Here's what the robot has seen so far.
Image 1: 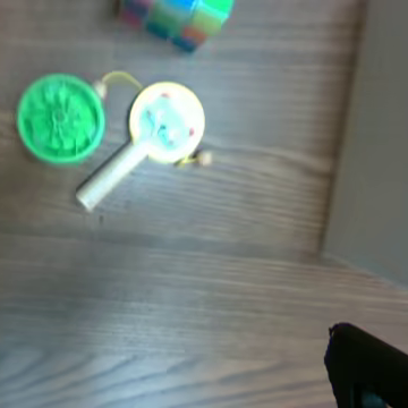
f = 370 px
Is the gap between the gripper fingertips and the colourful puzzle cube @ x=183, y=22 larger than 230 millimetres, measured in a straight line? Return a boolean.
False
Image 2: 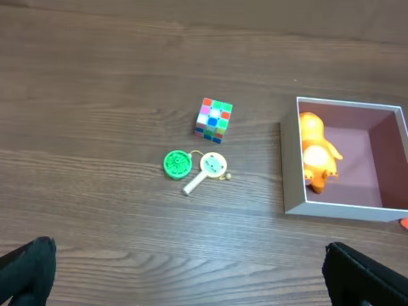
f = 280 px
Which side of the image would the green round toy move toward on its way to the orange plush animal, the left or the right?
Right
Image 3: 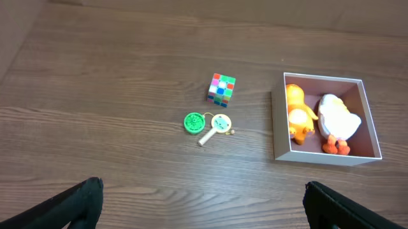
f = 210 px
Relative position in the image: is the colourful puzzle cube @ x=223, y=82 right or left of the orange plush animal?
Left
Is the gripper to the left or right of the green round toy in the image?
Right
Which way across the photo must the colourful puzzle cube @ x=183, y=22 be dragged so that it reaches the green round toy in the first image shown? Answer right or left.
Left
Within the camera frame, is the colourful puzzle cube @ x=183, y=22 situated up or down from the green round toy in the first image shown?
Up
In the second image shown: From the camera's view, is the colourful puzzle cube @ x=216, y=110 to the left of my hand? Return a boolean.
False
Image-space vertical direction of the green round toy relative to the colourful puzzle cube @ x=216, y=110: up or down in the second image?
Down
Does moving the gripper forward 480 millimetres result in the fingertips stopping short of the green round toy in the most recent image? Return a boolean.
False
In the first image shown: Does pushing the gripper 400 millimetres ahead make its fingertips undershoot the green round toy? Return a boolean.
False
